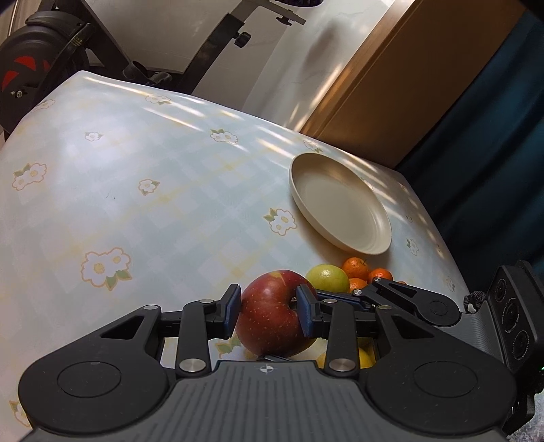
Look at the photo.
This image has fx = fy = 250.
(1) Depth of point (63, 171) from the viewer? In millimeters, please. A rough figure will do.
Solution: The camera is 202mm from point (63, 171).
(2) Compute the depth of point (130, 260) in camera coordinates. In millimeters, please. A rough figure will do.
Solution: 196mm or so.
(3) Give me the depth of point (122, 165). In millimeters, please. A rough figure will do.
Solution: It's roughly 247mm from the lens.
